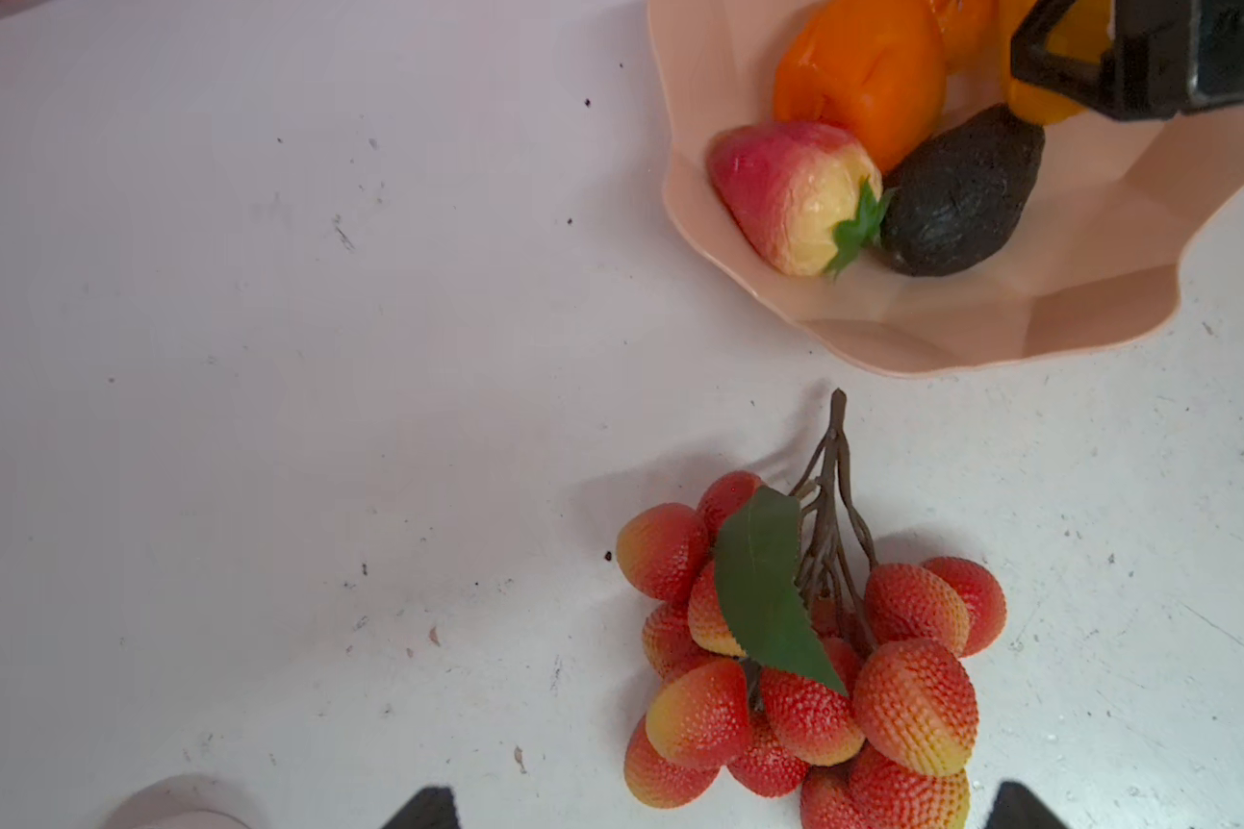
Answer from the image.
Where in the image do you see the pale peach fruit bowl, and how far from the camera (in metres)?
Answer: <1080, 296>, 0.263 m
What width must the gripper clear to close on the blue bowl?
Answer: Blue bowl not visible
